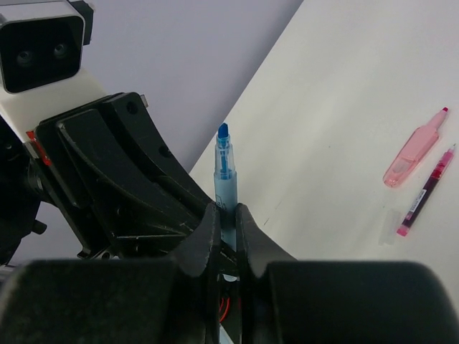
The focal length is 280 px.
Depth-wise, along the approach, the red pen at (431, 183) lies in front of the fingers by 11.6 cm.
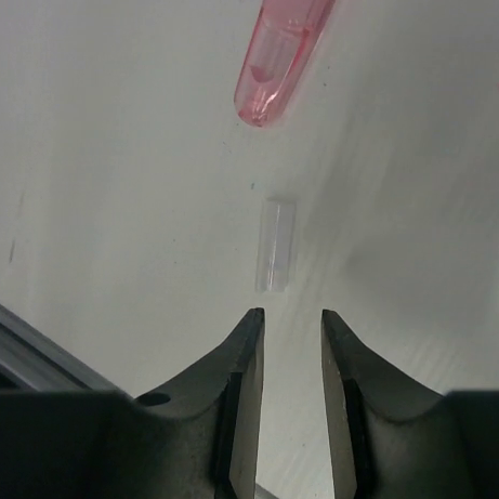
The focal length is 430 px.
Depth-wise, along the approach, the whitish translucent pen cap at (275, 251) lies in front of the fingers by 4.9 cm.
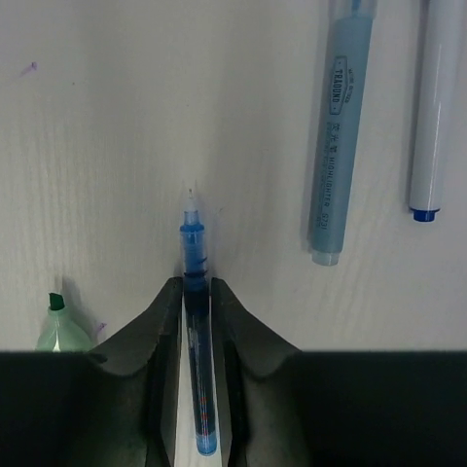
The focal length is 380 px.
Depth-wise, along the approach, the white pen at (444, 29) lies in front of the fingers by 4.2 cm.
